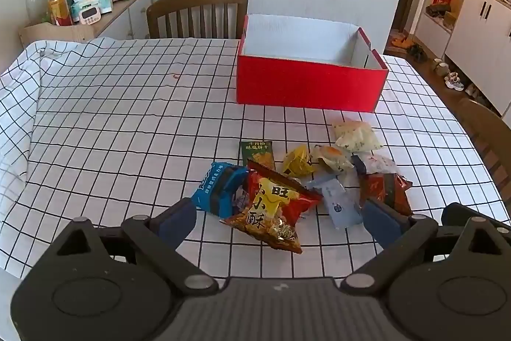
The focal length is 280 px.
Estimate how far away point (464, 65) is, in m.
2.104
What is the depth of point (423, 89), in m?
0.647
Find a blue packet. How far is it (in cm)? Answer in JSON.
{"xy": [214, 195], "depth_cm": 33.5}
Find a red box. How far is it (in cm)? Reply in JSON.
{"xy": [292, 61], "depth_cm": 45.0}
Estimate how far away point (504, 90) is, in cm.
165.1
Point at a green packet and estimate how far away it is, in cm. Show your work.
Position in the image: (259, 151)
Opposite edges: (242, 155), (273, 155)
Span in the image = 273 − 242 = 31 px
Actual span ≈ 4.8 cm
Distance = focal length × actual span ÷ span in the image = 280 × 4.8 ÷ 31 = 43.4 cm
